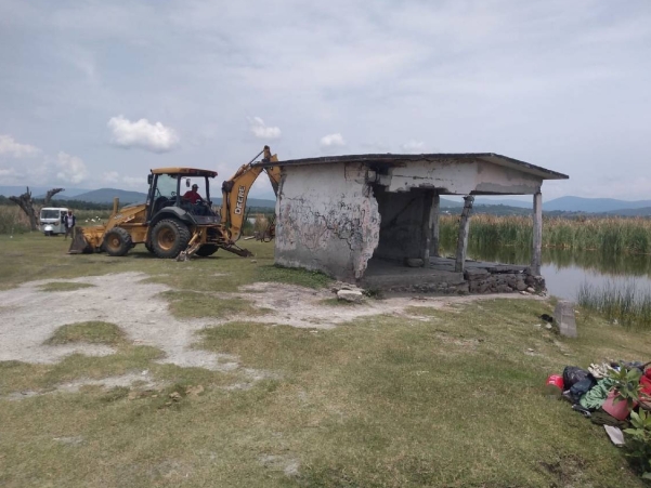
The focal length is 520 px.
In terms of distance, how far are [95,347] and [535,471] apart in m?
4.87

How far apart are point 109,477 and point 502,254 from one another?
20.3 metres

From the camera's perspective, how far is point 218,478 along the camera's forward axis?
3568mm

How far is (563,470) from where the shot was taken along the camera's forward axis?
12.9 feet

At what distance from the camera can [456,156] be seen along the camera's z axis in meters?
10.0

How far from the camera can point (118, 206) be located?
53.5 feet

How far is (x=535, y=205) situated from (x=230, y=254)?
8917 mm

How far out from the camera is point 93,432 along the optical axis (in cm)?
416

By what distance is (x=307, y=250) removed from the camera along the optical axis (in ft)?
37.0

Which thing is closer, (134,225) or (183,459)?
(183,459)

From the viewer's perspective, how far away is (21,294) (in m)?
9.14

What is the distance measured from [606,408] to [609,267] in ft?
56.9

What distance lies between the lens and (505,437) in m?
4.23

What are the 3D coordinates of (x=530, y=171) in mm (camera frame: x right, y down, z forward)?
(4606, -1632, 11632)

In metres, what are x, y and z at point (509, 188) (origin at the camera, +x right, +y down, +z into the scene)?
(4.12, -1.24, 11.58)

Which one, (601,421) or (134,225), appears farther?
(134,225)

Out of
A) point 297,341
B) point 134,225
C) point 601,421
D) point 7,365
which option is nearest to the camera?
point 601,421

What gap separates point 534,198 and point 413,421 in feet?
30.1

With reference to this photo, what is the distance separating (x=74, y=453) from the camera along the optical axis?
3829 mm

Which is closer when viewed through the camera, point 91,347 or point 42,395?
point 42,395

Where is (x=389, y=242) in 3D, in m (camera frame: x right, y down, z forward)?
(1.72, -0.03, 13.95)

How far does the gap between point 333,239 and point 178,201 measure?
18.1 ft

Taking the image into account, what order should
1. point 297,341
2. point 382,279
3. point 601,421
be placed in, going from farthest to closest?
1. point 382,279
2. point 297,341
3. point 601,421
